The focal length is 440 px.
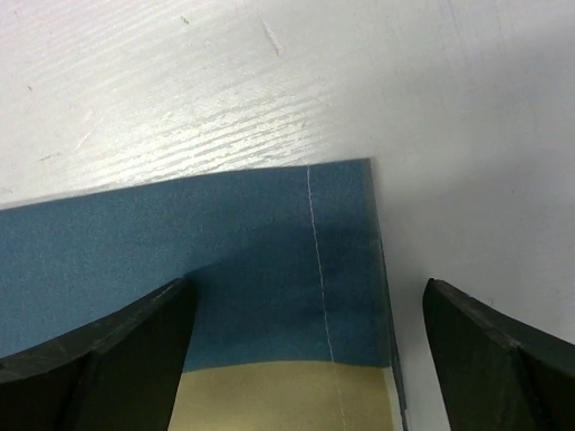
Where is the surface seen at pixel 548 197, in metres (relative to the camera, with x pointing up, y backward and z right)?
(0.006, -0.135, 0.083)

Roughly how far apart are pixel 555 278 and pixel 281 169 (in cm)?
9.7

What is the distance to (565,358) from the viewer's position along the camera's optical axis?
7.5cm

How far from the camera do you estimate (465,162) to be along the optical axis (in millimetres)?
137

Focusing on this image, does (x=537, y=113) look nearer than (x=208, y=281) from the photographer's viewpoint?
Yes

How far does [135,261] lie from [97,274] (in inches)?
0.58

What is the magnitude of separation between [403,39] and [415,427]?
0.432 ft

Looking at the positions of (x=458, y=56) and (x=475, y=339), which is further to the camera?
(x=458, y=56)

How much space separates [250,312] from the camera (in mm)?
152

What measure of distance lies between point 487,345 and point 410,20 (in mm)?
96

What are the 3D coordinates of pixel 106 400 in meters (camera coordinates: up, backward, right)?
(-0.037, -0.089, -0.037)

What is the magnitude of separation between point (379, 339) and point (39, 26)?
15.2 centimetres

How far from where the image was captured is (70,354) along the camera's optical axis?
84 mm

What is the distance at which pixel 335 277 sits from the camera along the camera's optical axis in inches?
5.77

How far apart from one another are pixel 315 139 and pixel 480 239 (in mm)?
63

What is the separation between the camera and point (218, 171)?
0.15 m

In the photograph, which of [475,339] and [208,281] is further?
[208,281]

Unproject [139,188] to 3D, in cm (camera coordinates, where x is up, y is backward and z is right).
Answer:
(0.9, -15.0, -5.0)

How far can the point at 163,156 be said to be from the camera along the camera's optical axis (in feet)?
0.48

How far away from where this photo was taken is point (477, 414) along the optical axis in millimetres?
99

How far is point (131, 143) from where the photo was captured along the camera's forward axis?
147 millimetres
